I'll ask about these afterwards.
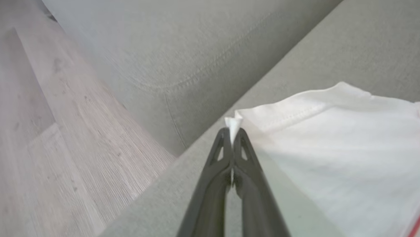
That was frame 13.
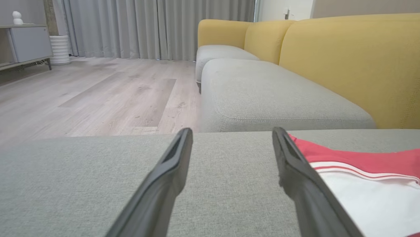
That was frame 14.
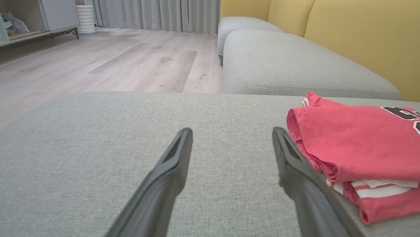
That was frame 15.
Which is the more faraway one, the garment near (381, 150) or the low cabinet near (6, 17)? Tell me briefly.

The farther one is the low cabinet.

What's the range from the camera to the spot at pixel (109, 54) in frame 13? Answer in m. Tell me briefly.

The depth is 0.386 m.

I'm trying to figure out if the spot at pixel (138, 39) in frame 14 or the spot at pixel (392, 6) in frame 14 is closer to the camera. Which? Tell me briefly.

The spot at pixel (392, 6) in frame 14 is in front.

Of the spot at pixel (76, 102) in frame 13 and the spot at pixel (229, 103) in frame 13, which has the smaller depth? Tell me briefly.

Pretty sure it's the spot at pixel (229, 103) in frame 13.

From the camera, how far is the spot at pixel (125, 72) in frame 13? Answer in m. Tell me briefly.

I'd estimate 0.352 m.

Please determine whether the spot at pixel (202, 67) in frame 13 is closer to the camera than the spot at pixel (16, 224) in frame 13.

Yes

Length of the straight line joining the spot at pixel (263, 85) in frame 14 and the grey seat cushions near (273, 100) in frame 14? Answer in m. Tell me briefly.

roughly 0.144 m

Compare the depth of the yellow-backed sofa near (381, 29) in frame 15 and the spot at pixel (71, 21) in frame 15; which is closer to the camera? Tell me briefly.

Should be the yellow-backed sofa near (381, 29) in frame 15.

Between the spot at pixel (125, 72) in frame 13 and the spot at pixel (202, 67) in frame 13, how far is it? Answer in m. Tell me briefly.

0.136 m or so.

